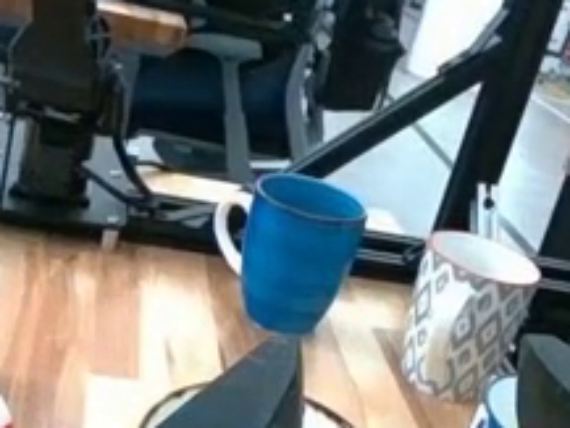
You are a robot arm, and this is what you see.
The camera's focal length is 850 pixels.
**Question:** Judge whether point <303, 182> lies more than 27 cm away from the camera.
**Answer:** yep

